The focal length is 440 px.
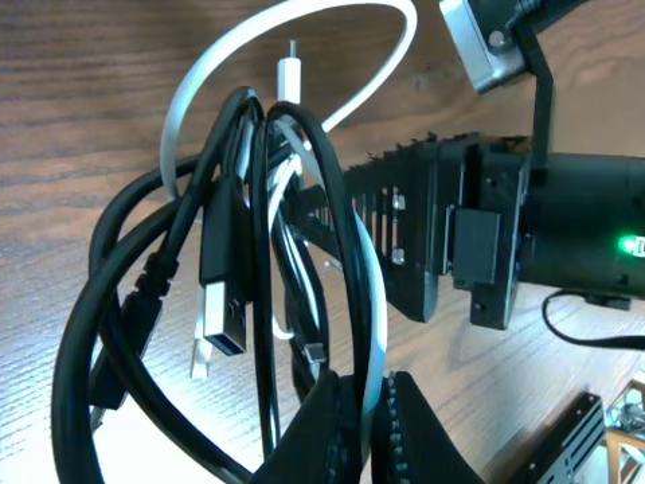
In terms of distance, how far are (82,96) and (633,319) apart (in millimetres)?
731

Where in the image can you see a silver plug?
(222, 316)

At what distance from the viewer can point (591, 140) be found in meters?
0.53

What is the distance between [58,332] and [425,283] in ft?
0.65

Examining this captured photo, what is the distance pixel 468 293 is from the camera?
0.41 metres

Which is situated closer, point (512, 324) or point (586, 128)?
point (512, 324)

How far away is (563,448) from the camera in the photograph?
0.48 meters

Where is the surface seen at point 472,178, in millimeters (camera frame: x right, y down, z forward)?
(54, -23, 151)

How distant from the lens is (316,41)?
31.4 cm

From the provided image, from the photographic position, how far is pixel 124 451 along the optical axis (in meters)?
0.26

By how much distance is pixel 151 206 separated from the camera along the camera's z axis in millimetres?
261

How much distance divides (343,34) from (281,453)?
12.68 inches

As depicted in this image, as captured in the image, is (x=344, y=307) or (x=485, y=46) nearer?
(x=485, y=46)

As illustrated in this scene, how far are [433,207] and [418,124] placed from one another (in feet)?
0.80

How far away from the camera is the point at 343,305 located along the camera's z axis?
13.13 inches

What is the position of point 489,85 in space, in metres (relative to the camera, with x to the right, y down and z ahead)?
(0.064, -0.060, 0.160)

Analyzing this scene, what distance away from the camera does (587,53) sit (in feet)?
1.67

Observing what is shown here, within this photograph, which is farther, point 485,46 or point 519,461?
point 519,461
